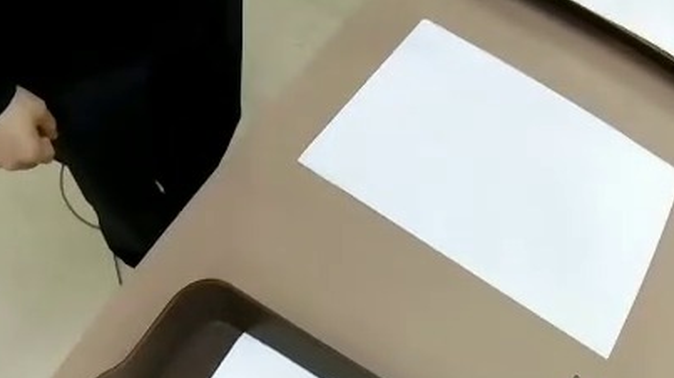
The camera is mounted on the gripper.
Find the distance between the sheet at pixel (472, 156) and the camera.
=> Looks like 51.2 cm.
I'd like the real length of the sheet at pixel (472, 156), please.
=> Best guess, 29.8 cm.
